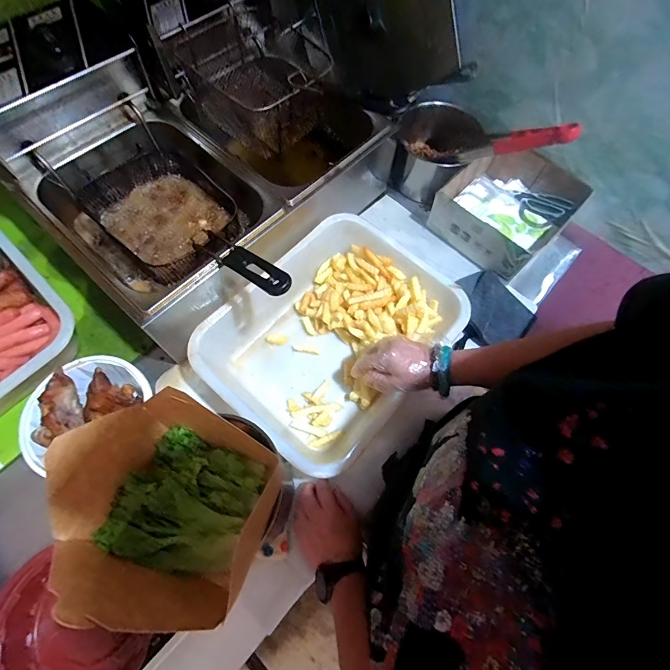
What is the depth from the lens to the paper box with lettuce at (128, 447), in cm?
35.2
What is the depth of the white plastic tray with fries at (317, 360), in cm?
59.4
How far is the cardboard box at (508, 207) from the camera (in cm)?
72.2
